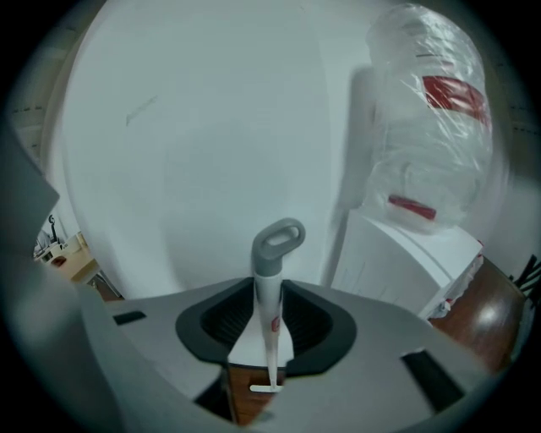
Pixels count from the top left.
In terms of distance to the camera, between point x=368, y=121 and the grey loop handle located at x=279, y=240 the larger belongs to point x=368, y=121.
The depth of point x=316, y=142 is 7.2 cm.
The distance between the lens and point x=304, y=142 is 7.2 cm.
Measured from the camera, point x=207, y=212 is 9.0 cm away.
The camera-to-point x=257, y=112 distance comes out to 6.5 cm.
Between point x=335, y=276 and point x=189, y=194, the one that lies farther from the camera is point x=335, y=276.
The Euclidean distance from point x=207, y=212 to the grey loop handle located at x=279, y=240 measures 6.4 cm.
